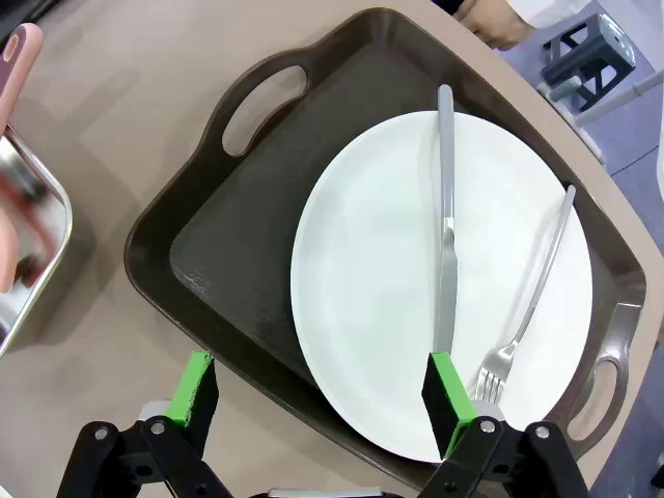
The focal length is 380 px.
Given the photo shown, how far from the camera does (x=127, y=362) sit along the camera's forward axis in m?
0.215

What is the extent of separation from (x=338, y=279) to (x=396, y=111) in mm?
141

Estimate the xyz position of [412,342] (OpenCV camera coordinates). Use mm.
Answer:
(53, 59, 245)

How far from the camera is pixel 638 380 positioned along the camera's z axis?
30.3 cm

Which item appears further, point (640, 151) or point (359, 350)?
point (640, 151)

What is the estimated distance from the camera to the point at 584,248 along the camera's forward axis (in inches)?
10.98

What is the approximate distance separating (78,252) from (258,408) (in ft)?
0.532

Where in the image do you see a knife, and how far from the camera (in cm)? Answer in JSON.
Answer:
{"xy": [446, 229], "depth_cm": 25.9}

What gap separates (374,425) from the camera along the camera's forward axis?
222 mm

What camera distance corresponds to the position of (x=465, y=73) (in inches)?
11.00

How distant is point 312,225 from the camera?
0.754ft

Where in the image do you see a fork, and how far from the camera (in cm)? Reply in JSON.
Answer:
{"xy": [535, 301], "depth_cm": 26.5}

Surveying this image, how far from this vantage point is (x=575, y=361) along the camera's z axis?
0.269m

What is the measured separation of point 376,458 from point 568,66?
169.8cm

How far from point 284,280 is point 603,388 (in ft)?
1.067

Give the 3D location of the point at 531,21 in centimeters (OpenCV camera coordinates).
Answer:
(27.6, -32.6, 40.1)

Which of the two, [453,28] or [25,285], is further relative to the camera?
[453,28]

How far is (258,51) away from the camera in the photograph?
0.258 metres

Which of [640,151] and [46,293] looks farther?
[640,151]
